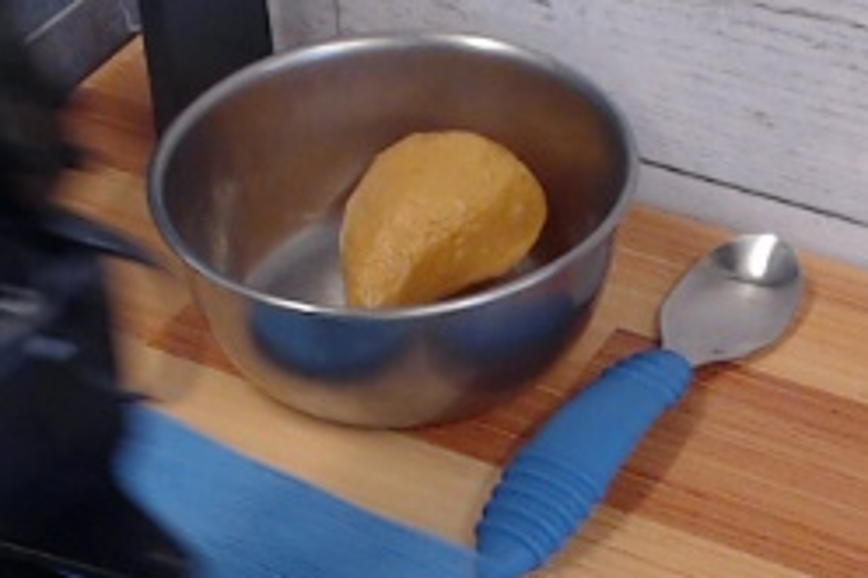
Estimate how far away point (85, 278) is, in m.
0.393
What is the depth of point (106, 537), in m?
0.396
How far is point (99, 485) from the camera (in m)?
0.411
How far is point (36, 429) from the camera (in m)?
0.394
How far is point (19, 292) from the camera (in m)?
0.379
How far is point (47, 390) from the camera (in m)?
0.393
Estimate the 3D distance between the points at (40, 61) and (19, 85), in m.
0.011
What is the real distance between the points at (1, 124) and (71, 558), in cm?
8.1
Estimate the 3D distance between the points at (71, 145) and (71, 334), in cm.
3.5
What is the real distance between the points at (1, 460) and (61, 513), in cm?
1.8
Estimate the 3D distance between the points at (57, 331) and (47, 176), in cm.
3.3
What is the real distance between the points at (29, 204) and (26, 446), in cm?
4.8
